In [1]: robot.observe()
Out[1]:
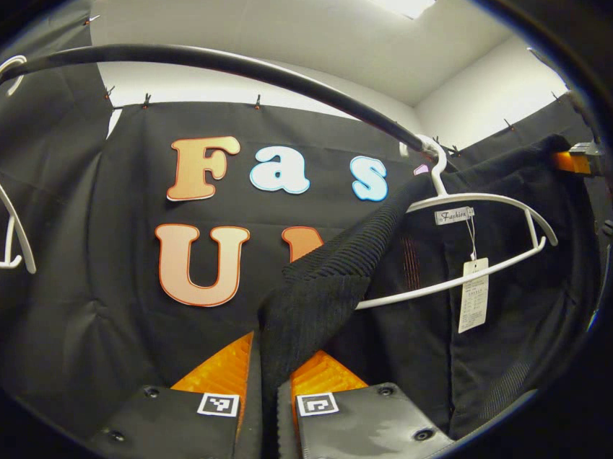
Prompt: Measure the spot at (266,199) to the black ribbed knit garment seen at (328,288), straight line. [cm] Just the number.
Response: 70.6

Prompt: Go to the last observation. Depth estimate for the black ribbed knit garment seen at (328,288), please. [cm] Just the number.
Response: 12.2

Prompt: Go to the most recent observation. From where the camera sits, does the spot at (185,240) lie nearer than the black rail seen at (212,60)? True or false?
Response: False

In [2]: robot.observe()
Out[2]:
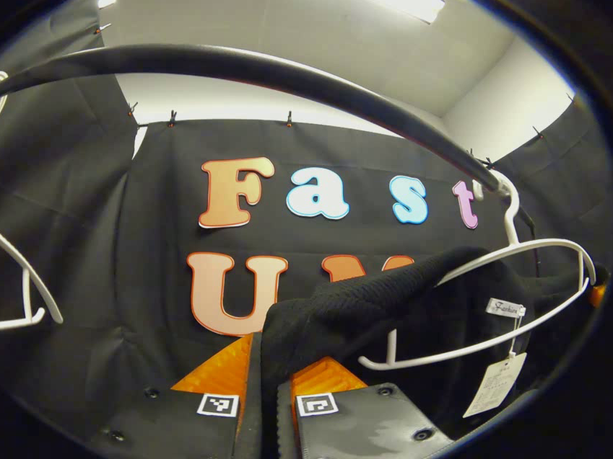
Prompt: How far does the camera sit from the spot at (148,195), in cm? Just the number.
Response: 71.7

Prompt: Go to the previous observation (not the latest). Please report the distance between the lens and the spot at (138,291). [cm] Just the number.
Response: 61.9

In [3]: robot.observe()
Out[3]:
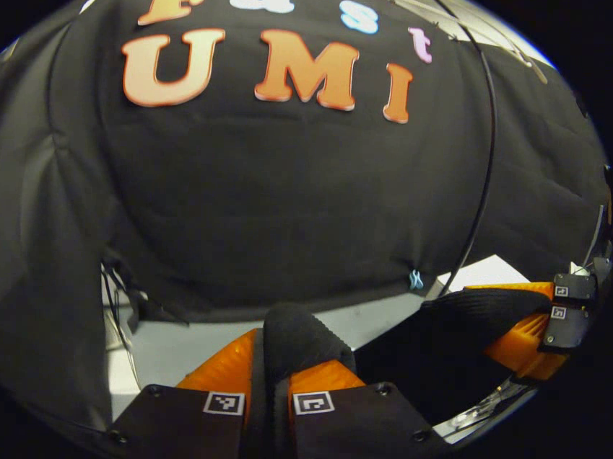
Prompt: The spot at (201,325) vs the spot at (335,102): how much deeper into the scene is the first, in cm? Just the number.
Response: 30.2

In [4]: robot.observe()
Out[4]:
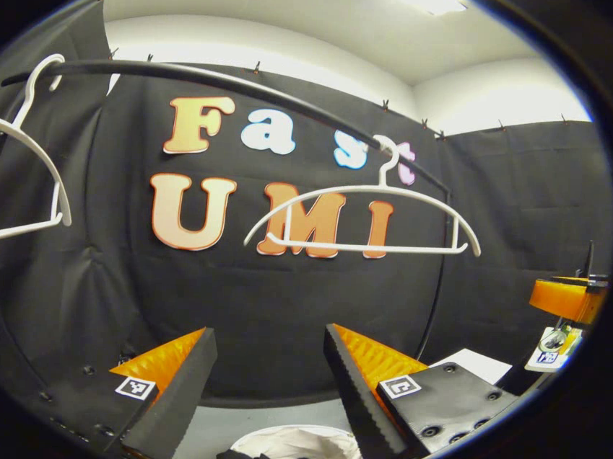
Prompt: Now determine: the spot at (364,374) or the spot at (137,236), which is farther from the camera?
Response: spot at (137,236)

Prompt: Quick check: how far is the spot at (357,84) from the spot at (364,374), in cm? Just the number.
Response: 189.1

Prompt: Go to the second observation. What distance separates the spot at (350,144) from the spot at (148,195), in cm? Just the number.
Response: 87.9

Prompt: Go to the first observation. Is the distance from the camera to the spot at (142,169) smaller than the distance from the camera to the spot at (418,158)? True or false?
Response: True

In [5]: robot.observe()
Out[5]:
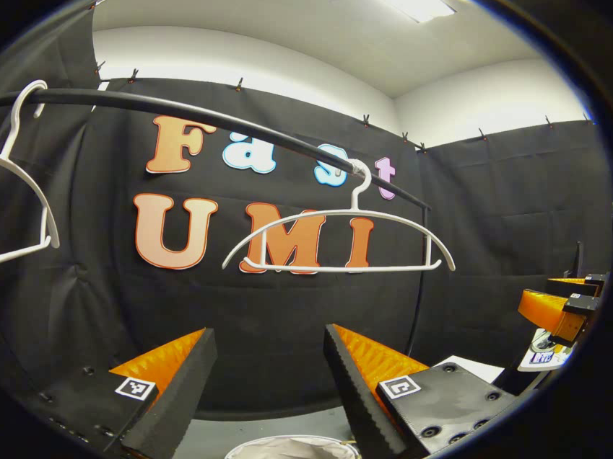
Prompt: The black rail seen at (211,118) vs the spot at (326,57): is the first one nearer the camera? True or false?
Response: True

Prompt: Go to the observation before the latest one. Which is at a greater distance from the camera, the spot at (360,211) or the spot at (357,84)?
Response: spot at (357,84)

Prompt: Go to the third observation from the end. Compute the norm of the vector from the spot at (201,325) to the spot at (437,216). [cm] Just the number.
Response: 127.1

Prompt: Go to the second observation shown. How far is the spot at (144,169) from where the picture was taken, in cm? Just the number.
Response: 74.8

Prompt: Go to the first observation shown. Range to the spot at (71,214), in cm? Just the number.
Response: 47.7

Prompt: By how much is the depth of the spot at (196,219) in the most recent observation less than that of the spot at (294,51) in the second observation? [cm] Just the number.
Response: 59.1

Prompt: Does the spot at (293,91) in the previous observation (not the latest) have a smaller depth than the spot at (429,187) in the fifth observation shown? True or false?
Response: True

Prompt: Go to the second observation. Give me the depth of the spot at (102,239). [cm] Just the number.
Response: 55.5

